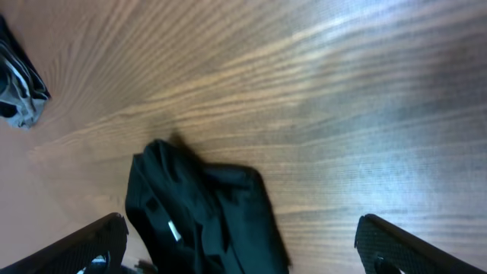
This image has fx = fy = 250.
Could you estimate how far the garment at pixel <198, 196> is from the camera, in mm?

about 284 mm

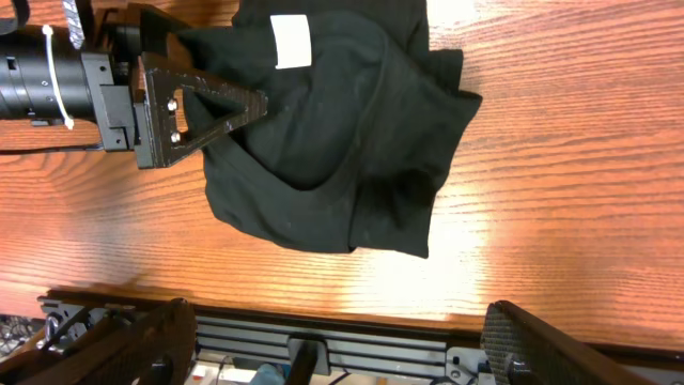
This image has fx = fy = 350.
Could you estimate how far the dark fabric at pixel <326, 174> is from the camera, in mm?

about 301 mm

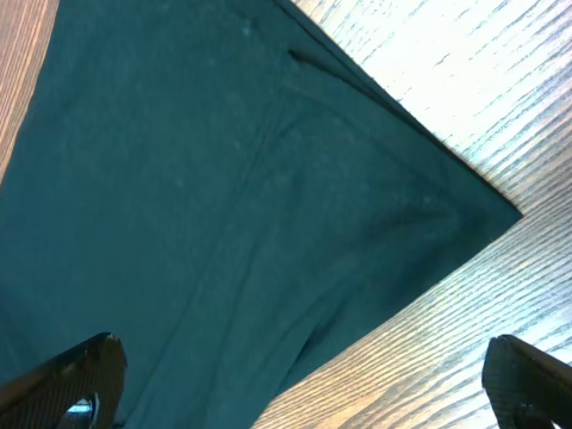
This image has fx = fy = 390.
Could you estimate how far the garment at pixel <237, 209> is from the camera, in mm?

about 268 mm

